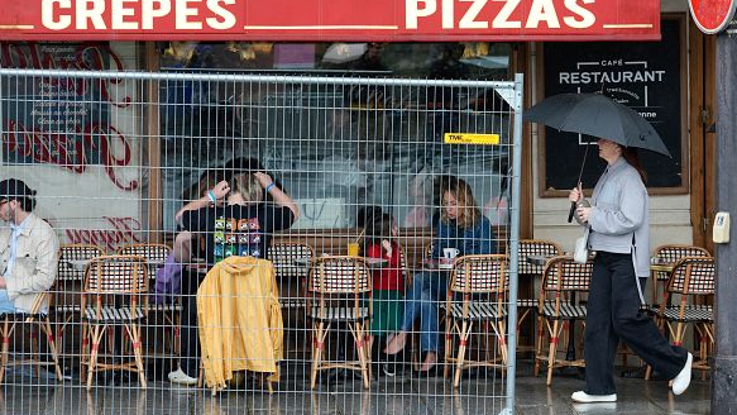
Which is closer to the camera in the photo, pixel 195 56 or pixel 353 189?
pixel 353 189

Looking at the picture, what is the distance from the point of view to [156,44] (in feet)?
70.2

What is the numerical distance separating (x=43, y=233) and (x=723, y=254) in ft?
14.5

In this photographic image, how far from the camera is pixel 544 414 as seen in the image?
17.7 m

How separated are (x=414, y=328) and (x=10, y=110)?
13.7 feet

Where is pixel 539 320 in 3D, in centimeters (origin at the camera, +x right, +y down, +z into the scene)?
(129, 85, 2048)

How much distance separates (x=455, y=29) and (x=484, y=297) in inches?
74.2

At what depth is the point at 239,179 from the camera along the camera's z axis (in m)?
16.9

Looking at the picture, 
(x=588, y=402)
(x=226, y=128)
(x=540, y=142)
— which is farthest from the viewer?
(x=540, y=142)

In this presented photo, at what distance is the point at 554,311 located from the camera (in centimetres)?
2004

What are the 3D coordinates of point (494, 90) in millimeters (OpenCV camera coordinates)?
(680, -629, 14605)

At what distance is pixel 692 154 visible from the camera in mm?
21864

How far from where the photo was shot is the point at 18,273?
56.2 ft

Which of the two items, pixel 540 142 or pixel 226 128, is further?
pixel 540 142

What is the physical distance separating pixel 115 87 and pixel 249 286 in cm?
246

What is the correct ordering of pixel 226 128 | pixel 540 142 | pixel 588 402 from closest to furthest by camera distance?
pixel 226 128, pixel 588 402, pixel 540 142

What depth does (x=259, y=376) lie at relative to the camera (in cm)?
1565

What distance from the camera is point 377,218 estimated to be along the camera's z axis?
52.2 feet

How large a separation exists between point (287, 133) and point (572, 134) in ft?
18.7

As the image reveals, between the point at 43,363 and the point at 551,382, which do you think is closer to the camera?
the point at 43,363

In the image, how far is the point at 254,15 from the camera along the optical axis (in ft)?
61.1

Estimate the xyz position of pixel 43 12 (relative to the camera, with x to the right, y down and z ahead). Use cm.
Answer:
(-221, -133, 1846)

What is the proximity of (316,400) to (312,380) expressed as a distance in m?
0.13
